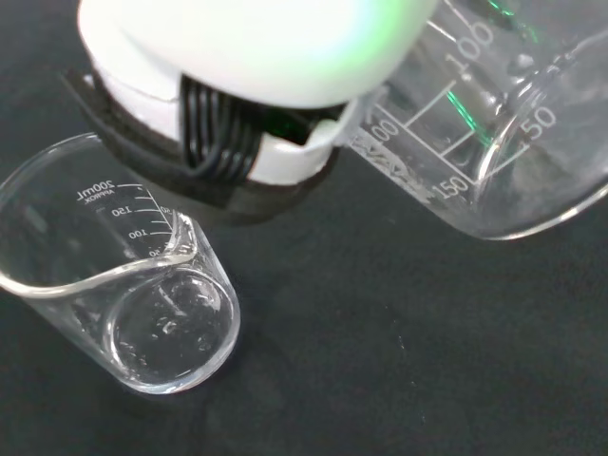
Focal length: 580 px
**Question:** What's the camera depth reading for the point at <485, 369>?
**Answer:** 9.7 inches

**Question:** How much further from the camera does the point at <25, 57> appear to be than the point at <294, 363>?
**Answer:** 6.3 inches

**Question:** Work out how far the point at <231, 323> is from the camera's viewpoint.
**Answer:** 10.6 inches

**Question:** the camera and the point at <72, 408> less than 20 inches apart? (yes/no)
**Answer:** Yes

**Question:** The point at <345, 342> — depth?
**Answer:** 10.3 inches

